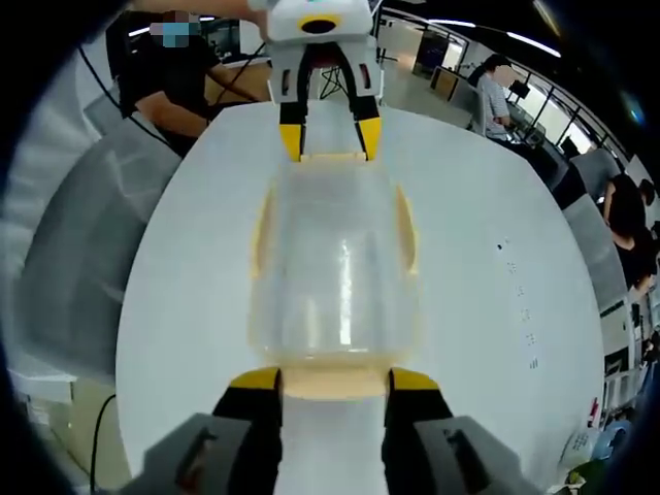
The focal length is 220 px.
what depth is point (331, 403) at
6.9 inches.
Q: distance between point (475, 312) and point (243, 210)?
13.3 inches.
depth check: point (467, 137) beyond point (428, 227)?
Yes.
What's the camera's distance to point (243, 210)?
10.8 inches.
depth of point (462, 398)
7.1 inches.
